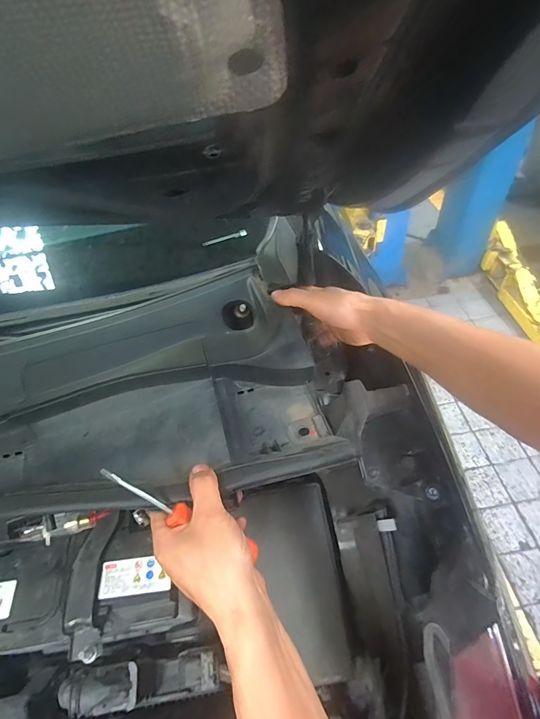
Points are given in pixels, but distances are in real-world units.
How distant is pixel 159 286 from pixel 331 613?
515 millimetres

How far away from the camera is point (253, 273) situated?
584 mm

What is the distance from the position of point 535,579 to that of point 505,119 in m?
1.552

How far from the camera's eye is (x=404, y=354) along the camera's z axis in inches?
17.60

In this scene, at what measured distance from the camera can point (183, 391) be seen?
1.638ft

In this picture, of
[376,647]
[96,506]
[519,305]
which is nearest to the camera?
[96,506]

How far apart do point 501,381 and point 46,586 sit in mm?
594

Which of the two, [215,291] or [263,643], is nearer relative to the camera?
[263,643]

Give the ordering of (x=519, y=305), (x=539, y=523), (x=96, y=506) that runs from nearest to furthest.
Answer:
1. (x=96, y=506)
2. (x=539, y=523)
3. (x=519, y=305)

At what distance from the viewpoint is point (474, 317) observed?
206.3 centimetres

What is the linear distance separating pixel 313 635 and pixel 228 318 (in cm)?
44.5

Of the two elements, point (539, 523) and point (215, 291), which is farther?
point (539, 523)

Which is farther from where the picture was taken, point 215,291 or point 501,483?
point 501,483

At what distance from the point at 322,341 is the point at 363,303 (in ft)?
0.462

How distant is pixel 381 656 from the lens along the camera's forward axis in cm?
49.7

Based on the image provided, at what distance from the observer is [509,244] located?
7.179ft

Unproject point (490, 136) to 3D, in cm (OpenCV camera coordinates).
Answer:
(14.4, -14.6, 24.5)

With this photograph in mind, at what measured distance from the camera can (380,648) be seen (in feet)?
1.635

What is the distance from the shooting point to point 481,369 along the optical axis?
383mm

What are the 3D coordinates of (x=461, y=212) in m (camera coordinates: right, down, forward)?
(1.042, -0.800, 2.034)

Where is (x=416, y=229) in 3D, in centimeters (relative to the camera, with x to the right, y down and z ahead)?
(101.4, -90.5, 260.4)

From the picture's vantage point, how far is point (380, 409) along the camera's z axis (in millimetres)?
508

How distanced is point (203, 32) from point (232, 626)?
0.365 meters
